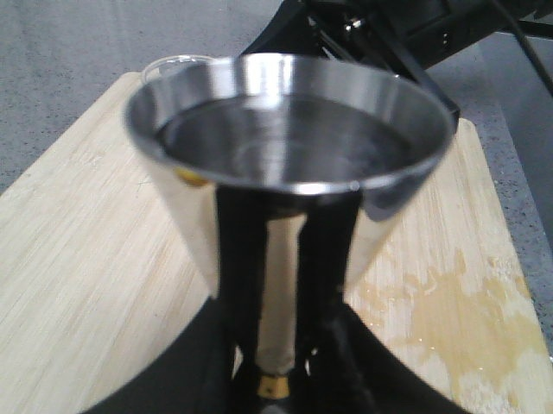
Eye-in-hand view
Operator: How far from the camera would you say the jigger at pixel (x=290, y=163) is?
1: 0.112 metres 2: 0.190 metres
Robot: 1: 0.112 metres
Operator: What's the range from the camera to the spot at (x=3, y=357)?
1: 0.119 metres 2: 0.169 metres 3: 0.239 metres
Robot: 2: 0.169 metres
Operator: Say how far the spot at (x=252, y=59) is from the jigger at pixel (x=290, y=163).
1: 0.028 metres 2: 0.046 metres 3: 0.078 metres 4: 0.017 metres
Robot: 1: 0.028 metres
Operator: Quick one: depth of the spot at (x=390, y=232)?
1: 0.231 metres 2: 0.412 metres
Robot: 1: 0.231 metres
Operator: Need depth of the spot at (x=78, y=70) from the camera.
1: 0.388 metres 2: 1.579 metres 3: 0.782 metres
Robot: 1: 0.388 metres
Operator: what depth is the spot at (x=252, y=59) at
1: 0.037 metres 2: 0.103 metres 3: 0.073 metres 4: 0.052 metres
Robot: 2: 0.103 metres
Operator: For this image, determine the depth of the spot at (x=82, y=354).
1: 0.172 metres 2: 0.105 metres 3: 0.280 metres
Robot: 1: 0.172 metres
